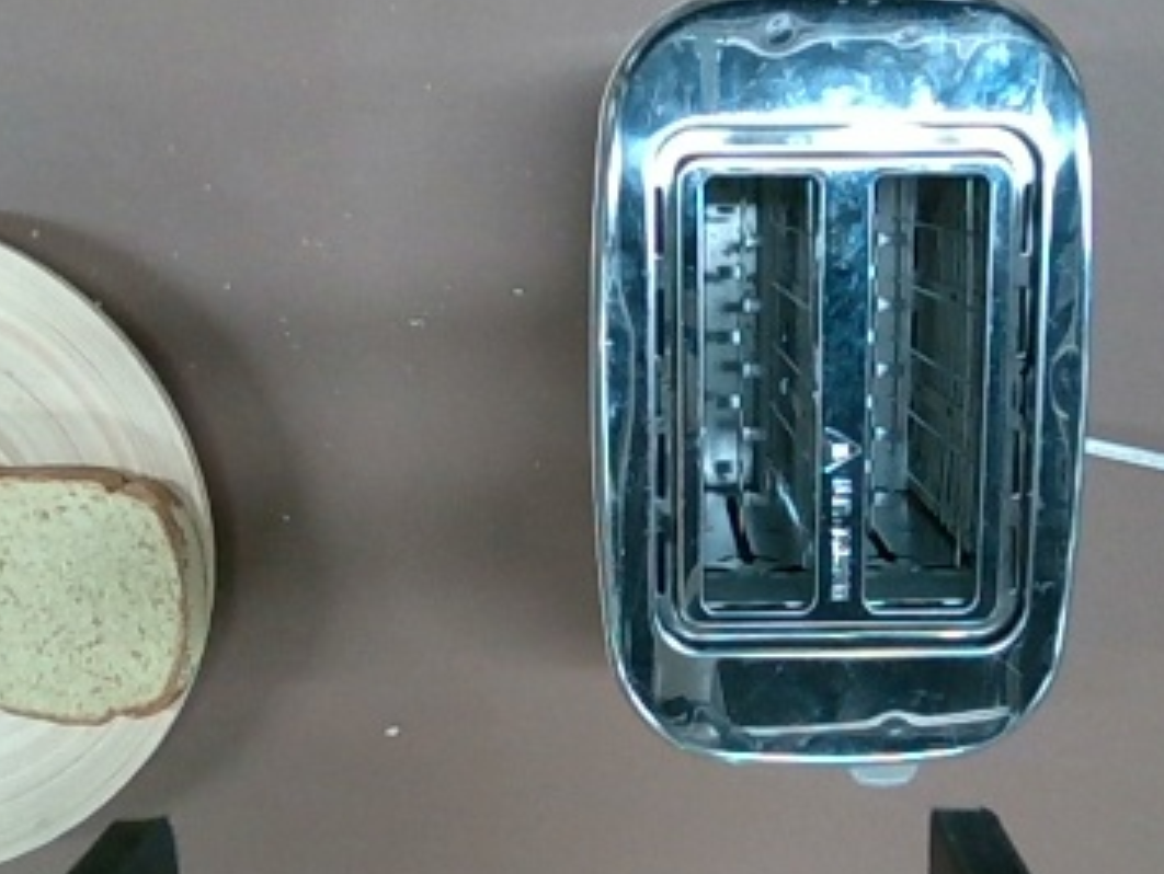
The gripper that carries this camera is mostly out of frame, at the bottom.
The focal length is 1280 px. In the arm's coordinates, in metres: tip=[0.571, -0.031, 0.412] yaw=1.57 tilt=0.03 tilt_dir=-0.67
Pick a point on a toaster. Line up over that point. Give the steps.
Toaster: at (846, 418)
Where the gripper would land: (612, 455)
Error right in the picture: about 0.073 m
Error up in the picture: about 0.011 m
Picture right, in the arm's axes = (cos(yaw), sin(yaw)) = (cos(1.57), sin(1.57)) = (0.001, 1.000)
Picture up, in the arm's axes = (-sin(yaw), cos(yaw)) = (-1.000, 0.001)
Move = error right * picture right + error up * picture up = 0.073 * (0.001, 1.000) + 0.011 * (-1.000, 0.001) = (-0.011, 0.073) m
New position = tip + move = (0.571, -0.031) + (-0.011, 0.073) = (0.560, 0.042) m
Distance to move = sqrt((-0.011)^2 + 0.073^2) = 0.074 m
Already lined up (within 0.02 m)? 0.074 >= 0.02, so no
